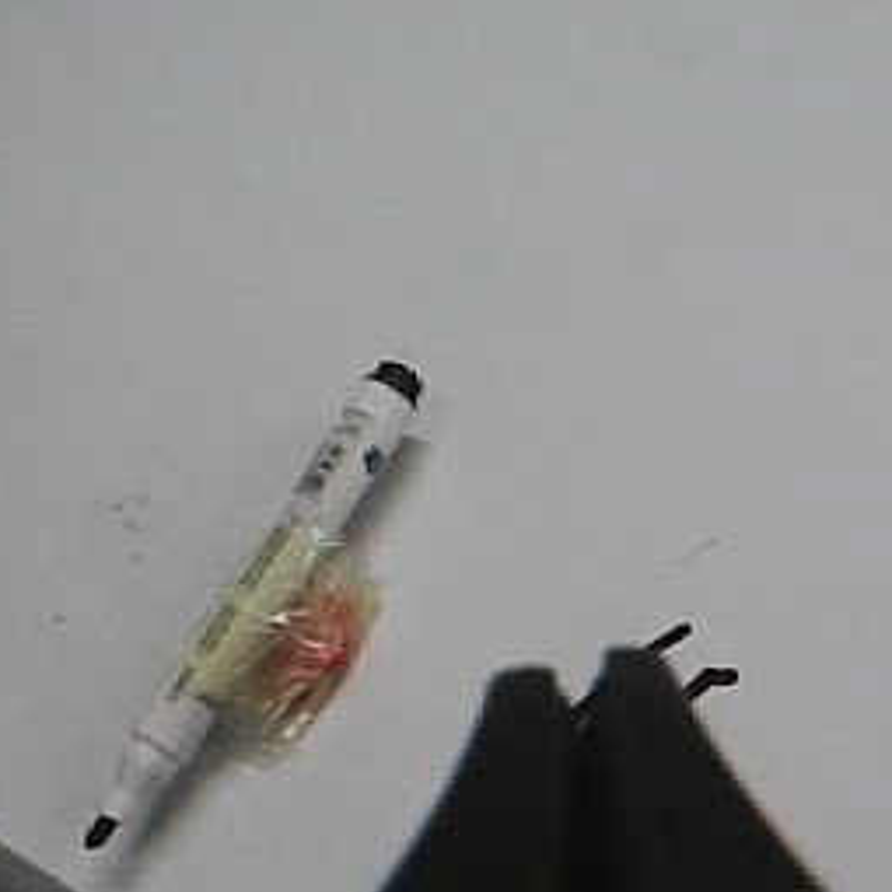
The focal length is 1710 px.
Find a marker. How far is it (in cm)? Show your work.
Pixel: (232, 638)
Edges: (94, 847), (410, 368)
Size in the image = √((410 − 94)² + (847 − 368)²) = 574 px
True size ≈ 13.2 cm
Depth = focal length × true size ÷ size in the image = 1710 × 13.2 ÷ 574 = 39.3 cm
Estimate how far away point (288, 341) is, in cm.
47.8
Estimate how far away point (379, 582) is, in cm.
41.9
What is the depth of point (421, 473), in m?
0.433
